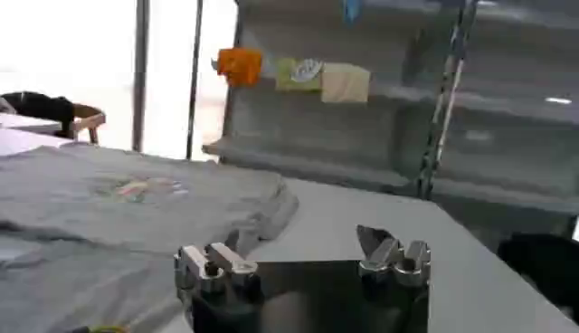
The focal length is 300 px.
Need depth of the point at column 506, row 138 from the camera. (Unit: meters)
about 1.011 m

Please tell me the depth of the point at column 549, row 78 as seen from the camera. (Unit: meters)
about 0.965 m

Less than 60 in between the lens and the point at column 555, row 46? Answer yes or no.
yes

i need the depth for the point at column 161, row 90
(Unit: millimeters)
about 1149 mm

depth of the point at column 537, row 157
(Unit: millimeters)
about 1024 mm

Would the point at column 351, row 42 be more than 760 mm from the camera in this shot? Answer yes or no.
yes

